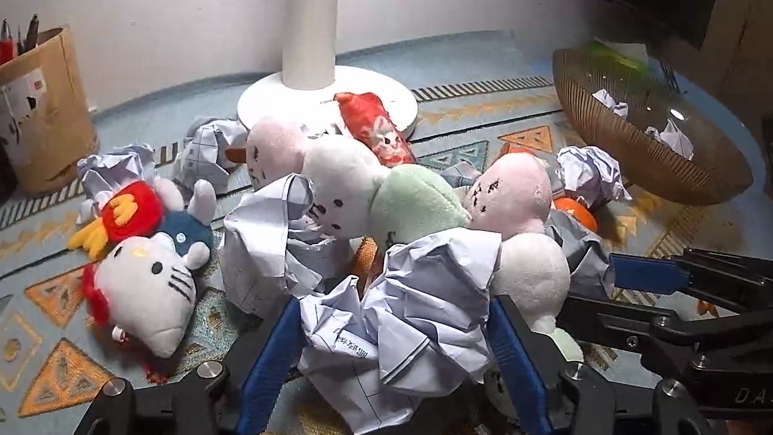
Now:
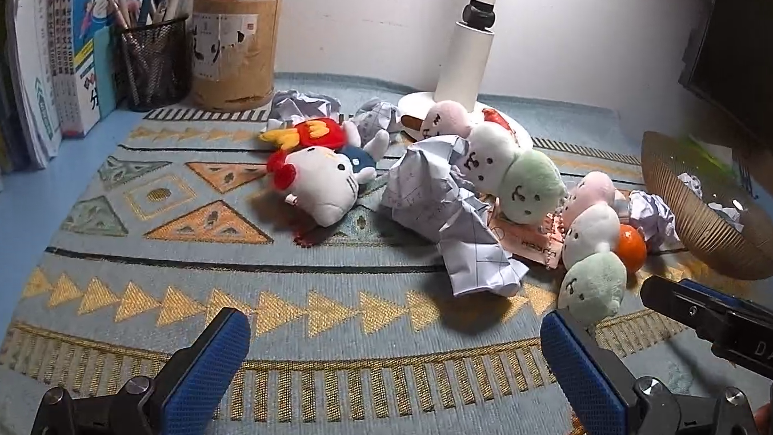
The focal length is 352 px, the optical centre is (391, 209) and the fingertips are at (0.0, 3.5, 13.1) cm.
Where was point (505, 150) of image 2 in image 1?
[359, 179]
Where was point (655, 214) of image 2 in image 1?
[596, 175]
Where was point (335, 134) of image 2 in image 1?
[146, 206]
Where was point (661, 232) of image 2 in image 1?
[606, 194]
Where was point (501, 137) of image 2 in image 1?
[347, 160]
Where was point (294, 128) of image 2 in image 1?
[99, 217]
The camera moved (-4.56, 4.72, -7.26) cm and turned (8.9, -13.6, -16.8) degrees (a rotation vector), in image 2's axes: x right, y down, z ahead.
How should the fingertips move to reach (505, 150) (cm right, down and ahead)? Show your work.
Match in image 1: (359, 179)
Lens distortion: small
With the camera's turn undone = (359, 179) rotated by (-8.9, 13.6, 16.8) degrees = (444, 238)
Disparity in y = 238 - 150 = 88 px
Pixels from centre = 238 - 209 = 29 px
Depth = (focal length * move down - pixels from centre * move ahead) / disparity = (352 * 4.72 - 29 * (-7.26)) / 88 = (1661.44 - (-210.54)) / 88 = 1871.98 / 88 = 21.3 cm
Right of the camera ~ 7.2 cm
Down from the camera ~ -3.7 cm
From the fingertips = (right, down, depth) - fingertips = (7.2, -3.7, 21.3) - (0.0, 3.5, 13.1) = (7.2, -7.2, 8.2) cm
If I closed now, would that point be between the fingertips? no
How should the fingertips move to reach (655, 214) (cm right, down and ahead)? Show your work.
Match in image 1: (596, 175)
Lens distortion: large, but it mostly cancels out here
With the camera's turn undone = (596, 175) rotated by (-8.9, 13.6, 16.8) degrees = (724, 316)
Disparity in y = 316 - 214 = 102 px
Pixels from centre = 316 - 209 = 107 px
Depth = (focal length * move down - pixels from centre * move ahead) / disparity = (352 * 4.72 - 107 * (-7.26)) / 102 = (1661.44 - (-776.82)) / 102 = 2438.26 / 102 = 23.9 cm
Right of the camera ~ 22.6 cm
Down from the camera ~ 0.4 cm
From the fingertips = (right, down, depth) - fingertips = (22.6, 0.4, 23.9) - (0.0, 3.5, 13.1) = (22.6, -3.1, 10.8) cm
If I closed now, would that point be between the fingertips? no
